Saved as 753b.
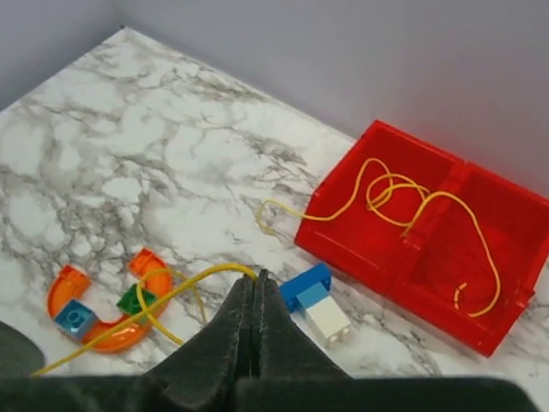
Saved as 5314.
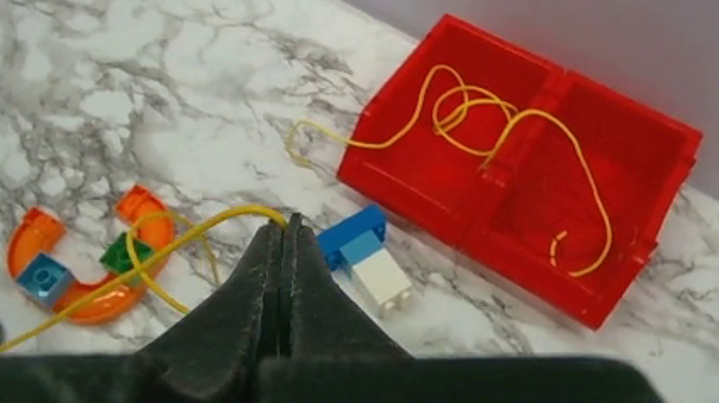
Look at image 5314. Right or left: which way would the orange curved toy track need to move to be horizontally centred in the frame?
right
